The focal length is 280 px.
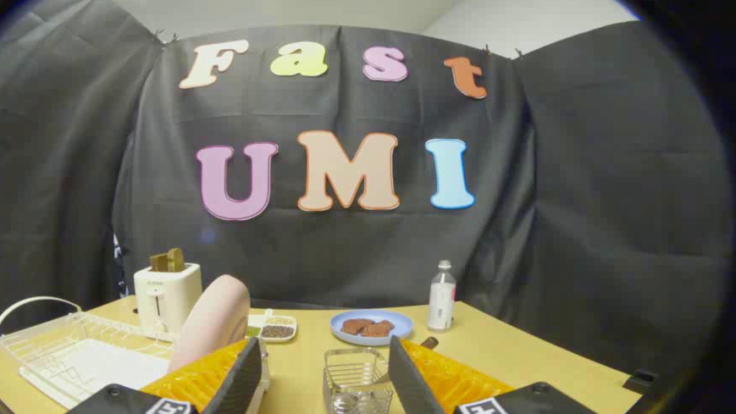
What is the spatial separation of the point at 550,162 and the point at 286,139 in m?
1.148

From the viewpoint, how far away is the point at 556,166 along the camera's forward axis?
103.5 centimetres

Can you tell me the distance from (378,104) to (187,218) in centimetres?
88.9

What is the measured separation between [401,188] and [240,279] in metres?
0.711

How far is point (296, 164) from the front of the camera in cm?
96.3

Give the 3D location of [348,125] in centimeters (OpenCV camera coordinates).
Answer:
(-6.8, -36.2, 102.9)

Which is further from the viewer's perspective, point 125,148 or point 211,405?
point 125,148

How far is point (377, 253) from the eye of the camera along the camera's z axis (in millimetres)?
1004

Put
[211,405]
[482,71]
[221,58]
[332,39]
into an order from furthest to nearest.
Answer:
1. [482,71]
2. [332,39]
3. [221,58]
4. [211,405]

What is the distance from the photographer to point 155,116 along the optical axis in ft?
2.623

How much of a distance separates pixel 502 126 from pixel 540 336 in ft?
3.623

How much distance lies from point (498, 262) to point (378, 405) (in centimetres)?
97.9

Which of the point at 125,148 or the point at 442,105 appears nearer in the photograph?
the point at 125,148

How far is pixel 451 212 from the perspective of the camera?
1084 millimetres

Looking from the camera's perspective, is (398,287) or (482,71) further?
(482,71)

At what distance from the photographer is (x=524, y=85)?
121.6 centimetres

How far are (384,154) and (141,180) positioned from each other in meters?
0.935

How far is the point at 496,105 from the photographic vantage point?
1217 mm

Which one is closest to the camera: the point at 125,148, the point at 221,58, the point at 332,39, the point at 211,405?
the point at 211,405

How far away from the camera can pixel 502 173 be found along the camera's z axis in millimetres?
1113

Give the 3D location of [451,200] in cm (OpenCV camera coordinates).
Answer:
(33.7, -3.7, 109.1)

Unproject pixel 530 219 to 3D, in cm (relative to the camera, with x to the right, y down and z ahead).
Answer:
(74.9, 4.5, 111.8)

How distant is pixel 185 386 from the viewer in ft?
0.212
